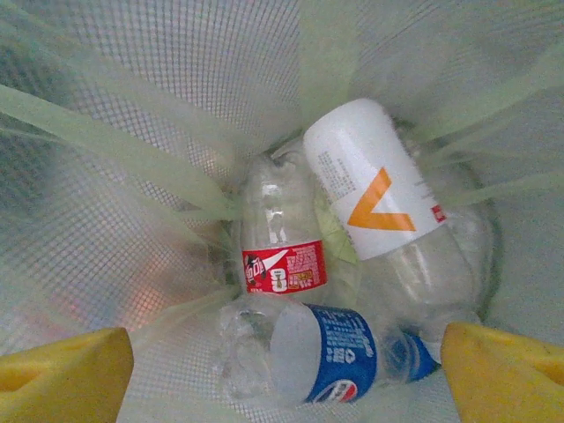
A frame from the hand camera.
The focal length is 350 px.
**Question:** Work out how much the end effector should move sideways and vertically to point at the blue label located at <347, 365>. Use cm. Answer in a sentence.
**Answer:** Slide 3.7 cm to the right and 9.3 cm down.

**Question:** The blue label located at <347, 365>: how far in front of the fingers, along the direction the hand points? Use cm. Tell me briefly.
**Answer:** Approx. 7.2 cm.

